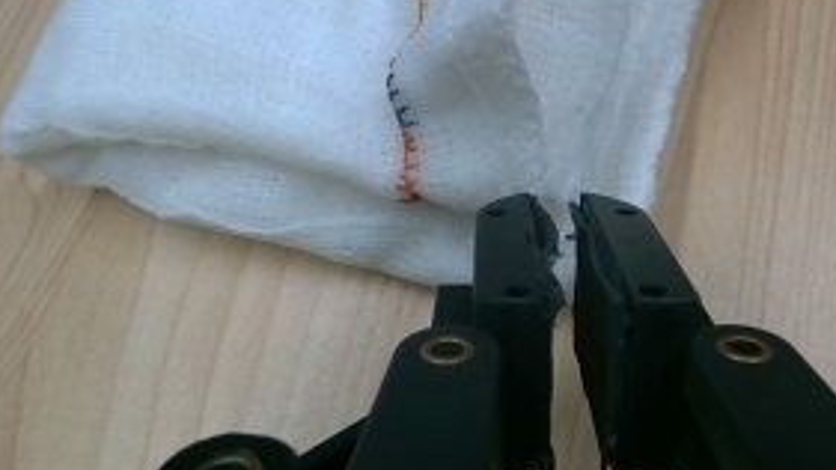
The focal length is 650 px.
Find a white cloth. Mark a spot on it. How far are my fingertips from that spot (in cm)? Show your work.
Where the fingertips would meet: pixel (540, 240), depth ≈ 10.8 cm
White cloth: pixel (316, 75), depth ≈ 12.0 cm
Forward = object depth - fingertip depth = 12.0 - 10.8 = 1.2 cm
Right of the fingertips ≈ -4.1 cm
Down from the fingertips ≈ -3.1 cm
Distance = √(forward² + right² + down²) = √(1.2² + (-4.1)² + (-3.1)²) = 5.3 cm
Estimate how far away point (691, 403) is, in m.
0.074
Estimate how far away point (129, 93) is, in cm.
12.3
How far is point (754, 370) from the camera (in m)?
0.071
